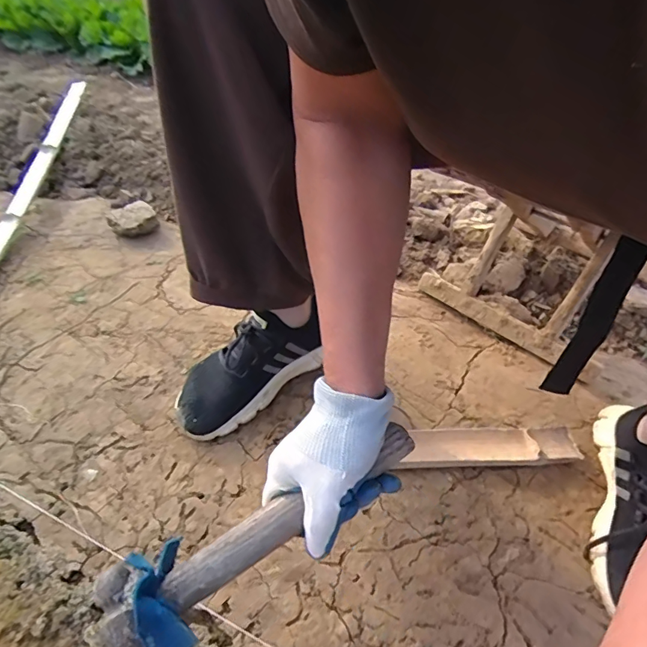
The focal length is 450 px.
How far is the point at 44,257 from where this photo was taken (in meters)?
0.777

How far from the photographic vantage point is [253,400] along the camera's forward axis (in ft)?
1.772

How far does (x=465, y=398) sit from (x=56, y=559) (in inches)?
19.04

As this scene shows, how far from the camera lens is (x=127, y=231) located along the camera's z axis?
0.815 metres

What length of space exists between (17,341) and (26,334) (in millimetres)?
14

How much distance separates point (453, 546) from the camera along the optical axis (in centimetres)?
44.7

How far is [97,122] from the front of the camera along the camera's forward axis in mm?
1083

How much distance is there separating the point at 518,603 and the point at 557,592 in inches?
1.66

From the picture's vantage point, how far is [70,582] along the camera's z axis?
0.426 metres

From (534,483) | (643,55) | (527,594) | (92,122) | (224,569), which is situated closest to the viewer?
(643,55)

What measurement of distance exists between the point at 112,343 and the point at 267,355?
9.75 inches

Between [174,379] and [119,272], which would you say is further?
[119,272]

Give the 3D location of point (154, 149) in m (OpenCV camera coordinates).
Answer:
(-0.384, -0.396, 1.018)

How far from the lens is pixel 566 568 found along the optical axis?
435 mm

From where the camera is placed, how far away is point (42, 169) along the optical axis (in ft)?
3.145

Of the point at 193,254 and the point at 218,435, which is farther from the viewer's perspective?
the point at 218,435

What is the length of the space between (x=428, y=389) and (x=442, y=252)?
299 millimetres

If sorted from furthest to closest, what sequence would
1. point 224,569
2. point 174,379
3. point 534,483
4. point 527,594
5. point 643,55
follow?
point 174,379
point 534,483
point 527,594
point 224,569
point 643,55

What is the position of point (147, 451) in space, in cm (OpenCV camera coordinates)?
(-20.2, 14.8, 51.5)

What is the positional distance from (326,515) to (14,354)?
1.718ft

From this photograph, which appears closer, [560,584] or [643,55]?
[643,55]

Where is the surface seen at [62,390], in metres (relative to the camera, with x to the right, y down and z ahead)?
(-0.331, 0.085, 0.568)

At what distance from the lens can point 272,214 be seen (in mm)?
406
